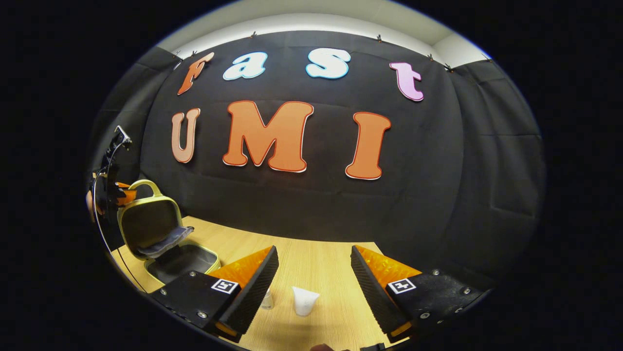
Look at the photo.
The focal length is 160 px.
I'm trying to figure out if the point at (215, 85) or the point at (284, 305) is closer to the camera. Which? It's the point at (284, 305).
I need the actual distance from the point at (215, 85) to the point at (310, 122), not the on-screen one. Straight line: 0.533 m.
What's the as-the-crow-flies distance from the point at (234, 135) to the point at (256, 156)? ~0.143 m
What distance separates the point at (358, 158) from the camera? It's about 0.596 m away.
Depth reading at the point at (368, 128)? 0.557 m.
